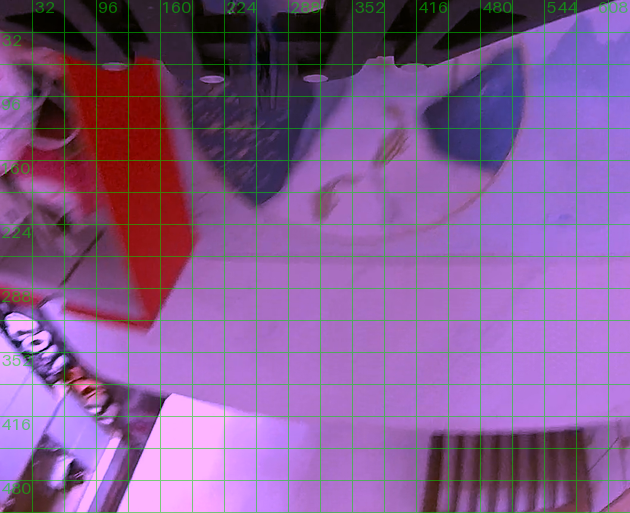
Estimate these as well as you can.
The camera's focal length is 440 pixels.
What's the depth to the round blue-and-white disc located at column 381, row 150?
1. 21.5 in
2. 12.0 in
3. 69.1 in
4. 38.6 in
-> 2
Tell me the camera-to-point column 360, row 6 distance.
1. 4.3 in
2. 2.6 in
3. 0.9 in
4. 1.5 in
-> 2
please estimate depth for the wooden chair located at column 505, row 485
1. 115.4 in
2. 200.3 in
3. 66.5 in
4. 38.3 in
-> 4
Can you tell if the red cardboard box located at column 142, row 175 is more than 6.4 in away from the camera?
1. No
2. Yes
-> 2
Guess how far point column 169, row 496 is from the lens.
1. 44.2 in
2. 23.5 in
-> 1
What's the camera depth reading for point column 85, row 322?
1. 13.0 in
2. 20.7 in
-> 2
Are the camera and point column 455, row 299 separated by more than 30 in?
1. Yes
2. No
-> 2
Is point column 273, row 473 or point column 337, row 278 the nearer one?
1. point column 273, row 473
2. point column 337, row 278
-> 2
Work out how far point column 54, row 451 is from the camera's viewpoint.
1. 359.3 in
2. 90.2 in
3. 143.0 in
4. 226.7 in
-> 2
